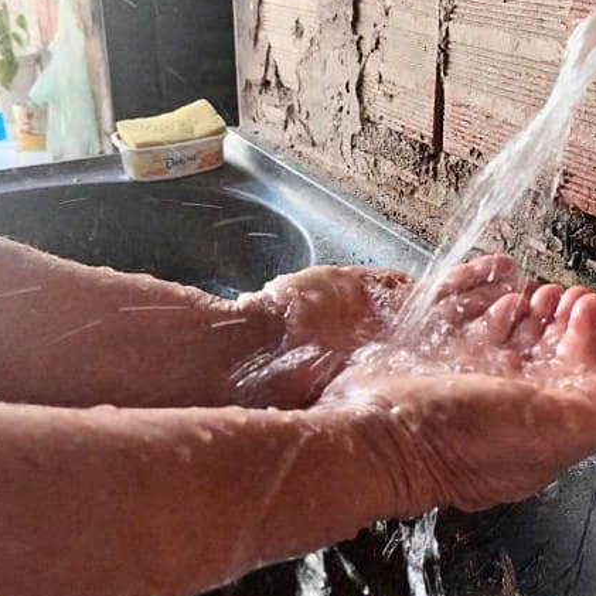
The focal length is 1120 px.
**Question:** Which is further into the scene, the exposed brick located at x=534, y=21 or the sink basin located at x=150, y=231?
A) the exposed brick
B) the sink basin
**Answer:** B

**Question:** Given point x=343, y=77 and point x=578, y=398, return the one closer to the camera.
A) point x=343, y=77
B) point x=578, y=398
**Answer:** B

**Question:** Are the camera and the yellow sponge separated by more than 70 cm?
A) Yes
B) No
**Answer:** A

**Question:** From where the camera sits, does point x=414, y=207 lie nearer than point x=143, y=493?
A) No
B) Yes
**Answer:** A

